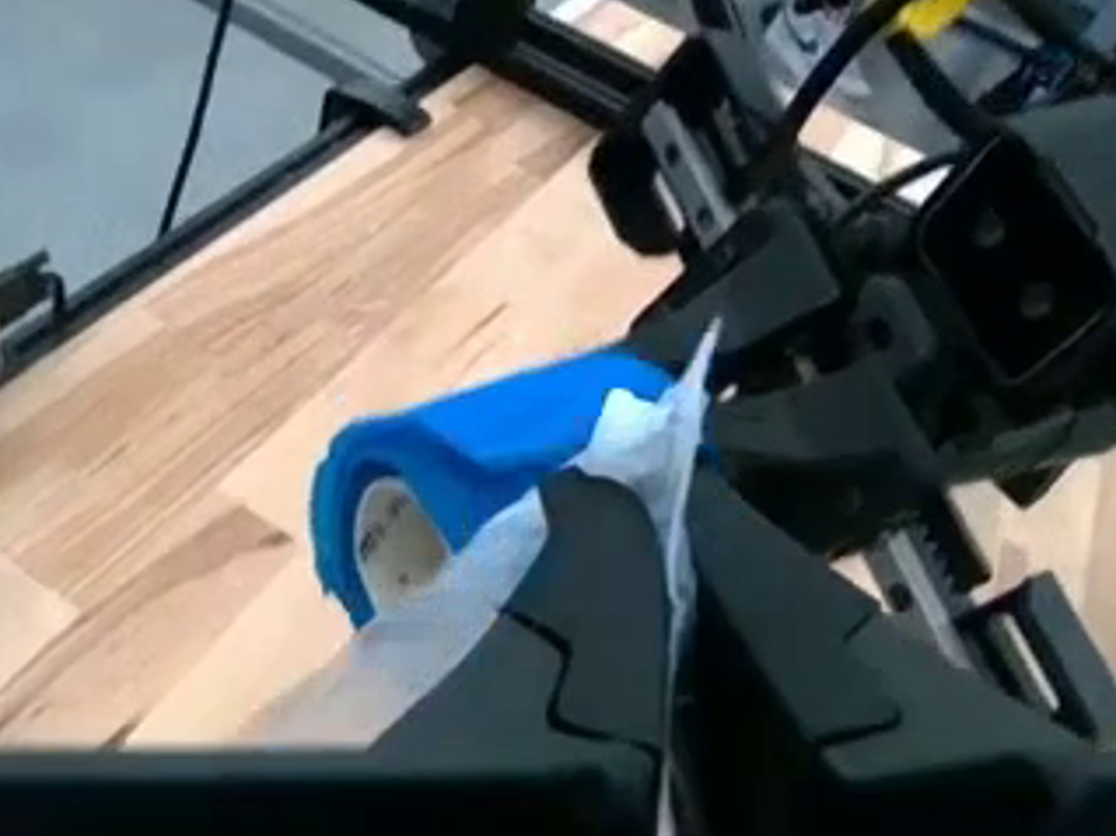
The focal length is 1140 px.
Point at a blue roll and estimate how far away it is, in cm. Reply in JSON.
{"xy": [432, 466], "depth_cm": 17.8}
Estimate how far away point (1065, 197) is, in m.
0.228
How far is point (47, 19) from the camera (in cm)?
199.2
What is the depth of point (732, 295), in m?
0.250
